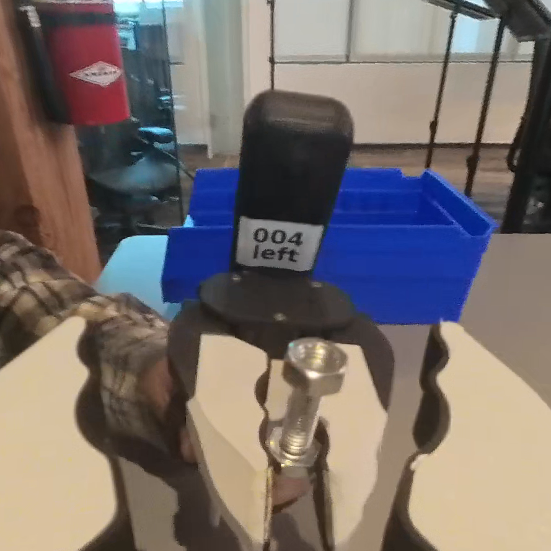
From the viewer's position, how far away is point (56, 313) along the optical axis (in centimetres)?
35.4

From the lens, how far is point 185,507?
0.281m

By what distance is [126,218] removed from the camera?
2.441 meters

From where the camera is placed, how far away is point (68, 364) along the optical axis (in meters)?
0.101

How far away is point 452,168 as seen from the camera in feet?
14.761

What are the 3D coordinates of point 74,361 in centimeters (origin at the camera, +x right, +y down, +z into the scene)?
(-4.2, 1.8, 10.1)

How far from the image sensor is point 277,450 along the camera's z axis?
0.148 metres

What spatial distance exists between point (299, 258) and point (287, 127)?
2.65 inches

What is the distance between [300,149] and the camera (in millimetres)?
211

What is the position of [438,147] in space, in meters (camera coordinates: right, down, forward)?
(1.598, -1.210, 5.247)

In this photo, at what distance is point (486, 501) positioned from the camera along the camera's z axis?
0.234ft

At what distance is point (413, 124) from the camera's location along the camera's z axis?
5140 mm

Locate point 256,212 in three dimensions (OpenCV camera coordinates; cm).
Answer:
(-0.9, -2.6, 23.3)
